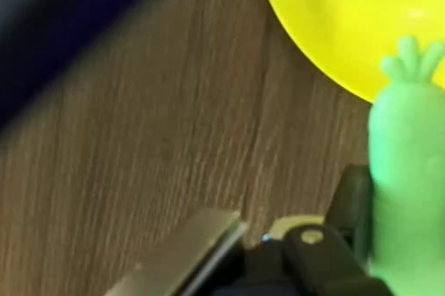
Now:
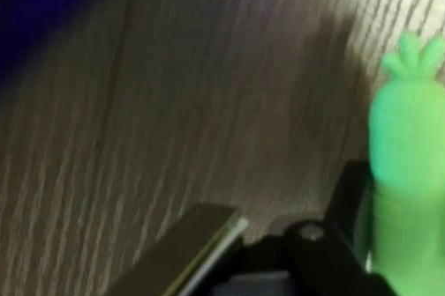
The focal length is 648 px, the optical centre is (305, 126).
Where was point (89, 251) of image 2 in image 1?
[57, 200]
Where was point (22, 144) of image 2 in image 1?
[20, 138]
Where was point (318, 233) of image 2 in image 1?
on the gripper
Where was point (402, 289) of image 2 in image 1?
on the gripper
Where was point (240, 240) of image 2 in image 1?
on the gripper
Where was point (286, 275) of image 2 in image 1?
on the gripper
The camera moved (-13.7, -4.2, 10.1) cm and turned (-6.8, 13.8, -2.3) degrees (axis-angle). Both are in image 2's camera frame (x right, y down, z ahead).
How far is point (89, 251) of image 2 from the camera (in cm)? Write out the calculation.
In image 1: (57, 200)
Lens distortion: small
Without the rotation = (57, 200) rotated by (6.8, -13.8, 2.3) degrees = (-144, 112)
Disparity in x = -144 - 89 = -233 px
Pixels from centre = -144 - 305 = -449 px
Depth = (focal length * move right - pixels from centre * move ahead) / disparity = (648 * (-13.7) - (-449) * 10.1) / (-233) = (-8877.6 - (-4534.9)) / (-233) = -4342.7 / (-233) = 18.6 cm
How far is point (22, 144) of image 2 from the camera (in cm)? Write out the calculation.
In image 1: (20, 138)
Lens distortion: small
Without the rotation = (20, 138) rotated by (6.8, -13.8, 2.3) degrees = (-194, 40)
Disparity in x = -194 - 22 = -216 px
Pixels from centre = -194 - 305 = -499 px
Depth = (focal length * move right - pixels from centre * move ahead) / disparity = (648 * (-13.7) - (-499) * 10.1) / (-216) = (-8877.6 - (-5039.9)) / (-216) = -3837.7 / (-216) = 17.8 cm
